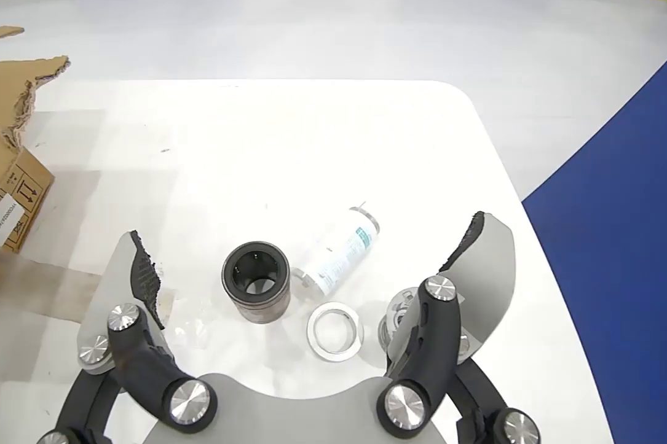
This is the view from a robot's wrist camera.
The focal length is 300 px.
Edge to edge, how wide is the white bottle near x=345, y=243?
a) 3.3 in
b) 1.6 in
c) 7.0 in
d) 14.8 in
b) 1.6 in
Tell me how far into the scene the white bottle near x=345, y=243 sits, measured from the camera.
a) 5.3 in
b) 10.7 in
b) 10.7 in
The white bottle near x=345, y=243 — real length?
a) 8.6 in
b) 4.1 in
b) 4.1 in
